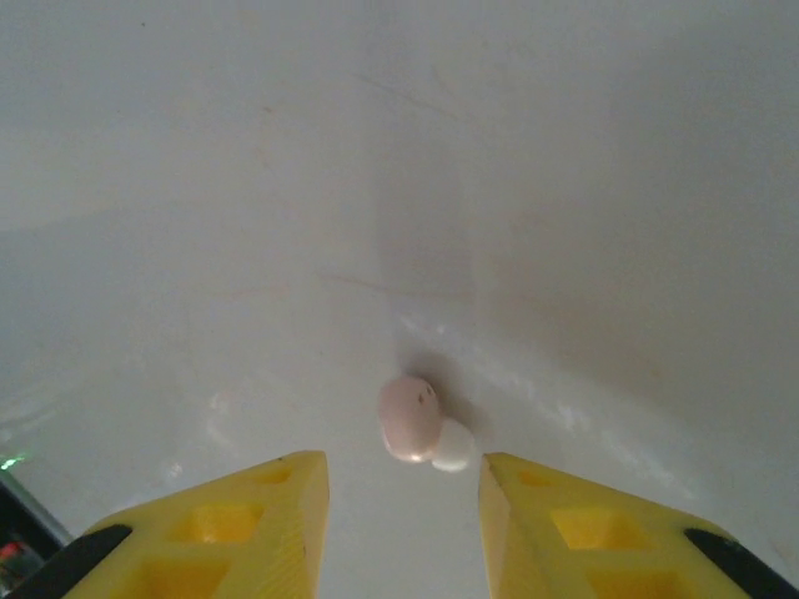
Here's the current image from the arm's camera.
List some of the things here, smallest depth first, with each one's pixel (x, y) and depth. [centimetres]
- pink pebble: [410, 412]; 11.9 cm
- white pebble: [455, 449]; 12.3 cm

